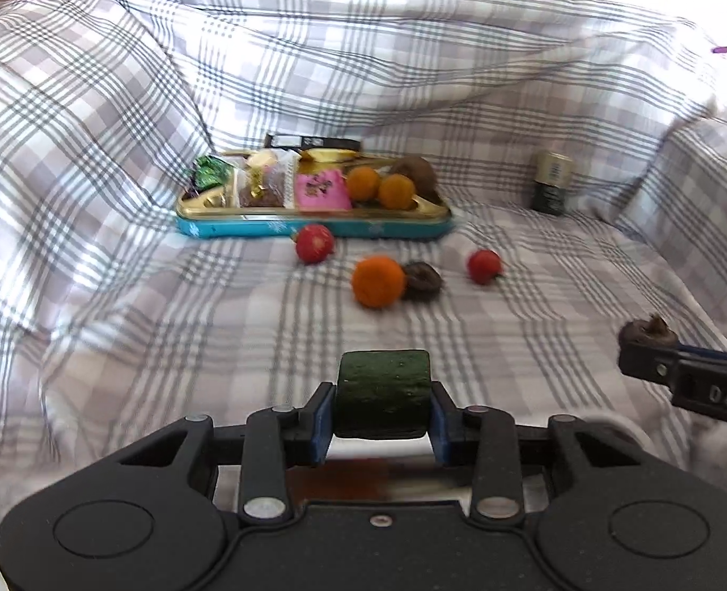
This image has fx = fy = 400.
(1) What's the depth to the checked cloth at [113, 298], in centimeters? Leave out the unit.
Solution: 28.3
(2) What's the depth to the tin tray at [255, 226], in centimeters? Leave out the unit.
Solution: 37.5
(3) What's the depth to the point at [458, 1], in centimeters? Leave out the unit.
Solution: 41.0
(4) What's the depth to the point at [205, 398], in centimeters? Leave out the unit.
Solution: 22.3
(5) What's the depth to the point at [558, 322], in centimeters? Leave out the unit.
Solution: 31.6
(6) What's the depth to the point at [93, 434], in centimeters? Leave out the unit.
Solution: 18.0
